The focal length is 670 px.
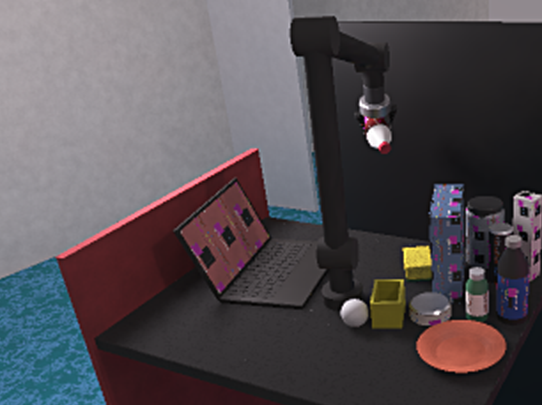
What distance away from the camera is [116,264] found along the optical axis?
1.528 meters

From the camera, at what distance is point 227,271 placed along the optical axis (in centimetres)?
160.1

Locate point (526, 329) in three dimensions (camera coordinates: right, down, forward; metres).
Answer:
(0.511, 0.255, 1.284)

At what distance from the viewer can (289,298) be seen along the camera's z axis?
4.930 ft

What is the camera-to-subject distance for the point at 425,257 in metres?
1.518

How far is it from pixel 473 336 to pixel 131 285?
769 mm

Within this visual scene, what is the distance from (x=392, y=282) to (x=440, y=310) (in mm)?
130

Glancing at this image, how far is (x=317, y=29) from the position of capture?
1240 mm

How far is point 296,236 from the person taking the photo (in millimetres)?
1816

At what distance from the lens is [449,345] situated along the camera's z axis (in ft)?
4.126

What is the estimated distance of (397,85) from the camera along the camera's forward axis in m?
1.925

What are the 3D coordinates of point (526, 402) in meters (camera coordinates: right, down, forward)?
(0.838, 0.659, 2.091)

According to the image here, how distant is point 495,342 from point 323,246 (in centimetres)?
40.5

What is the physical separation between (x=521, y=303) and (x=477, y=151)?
0.686 metres

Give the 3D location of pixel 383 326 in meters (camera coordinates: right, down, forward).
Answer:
(0.229, 0.254, 1.353)

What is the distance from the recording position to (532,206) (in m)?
1.356
